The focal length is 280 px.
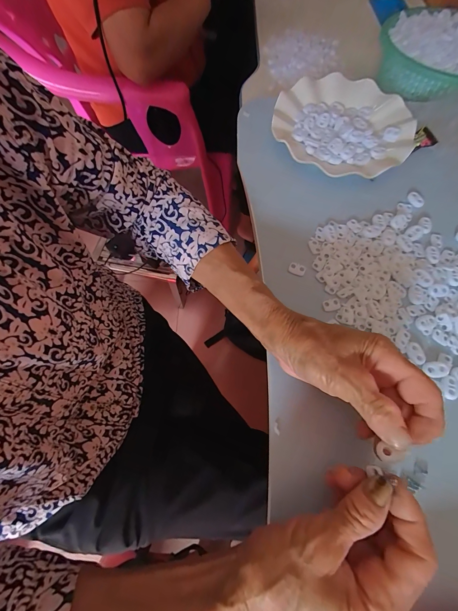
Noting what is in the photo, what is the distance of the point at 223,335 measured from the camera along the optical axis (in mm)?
1022

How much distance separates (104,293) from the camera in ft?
1.059

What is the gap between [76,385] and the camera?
0.282m

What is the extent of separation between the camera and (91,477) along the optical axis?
0.316 meters

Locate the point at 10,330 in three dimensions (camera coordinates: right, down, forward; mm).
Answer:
(-151, 17, 195)

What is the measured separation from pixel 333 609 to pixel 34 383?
0.244 m

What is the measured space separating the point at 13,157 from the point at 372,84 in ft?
1.524

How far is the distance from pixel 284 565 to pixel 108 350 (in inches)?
9.50

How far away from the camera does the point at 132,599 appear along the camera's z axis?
189 millimetres

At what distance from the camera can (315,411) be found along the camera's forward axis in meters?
0.261

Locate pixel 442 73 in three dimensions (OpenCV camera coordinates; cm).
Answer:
(32.1, -34.8, 42.4)

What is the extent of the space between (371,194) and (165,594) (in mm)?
446

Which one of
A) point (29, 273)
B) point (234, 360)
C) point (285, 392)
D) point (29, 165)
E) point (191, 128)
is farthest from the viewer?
point (234, 360)

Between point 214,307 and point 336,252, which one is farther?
point 214,307

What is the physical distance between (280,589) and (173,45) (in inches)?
31.85

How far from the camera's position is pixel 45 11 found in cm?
76.8

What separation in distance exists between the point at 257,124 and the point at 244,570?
1.574ft

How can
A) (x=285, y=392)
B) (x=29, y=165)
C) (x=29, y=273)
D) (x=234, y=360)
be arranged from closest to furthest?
1. (x=29, y=165)
2. (x=29, y=273)
3. (x=285, y=392)
4. (x=234, y=360)

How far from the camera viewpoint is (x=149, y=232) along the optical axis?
296 mm

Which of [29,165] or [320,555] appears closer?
[320,555]

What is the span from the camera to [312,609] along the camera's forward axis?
0.152 meters

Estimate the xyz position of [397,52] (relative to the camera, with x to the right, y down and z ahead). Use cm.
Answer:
(27.1, -40.7, 45.3)

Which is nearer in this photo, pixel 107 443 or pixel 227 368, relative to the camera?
pixel 107 443
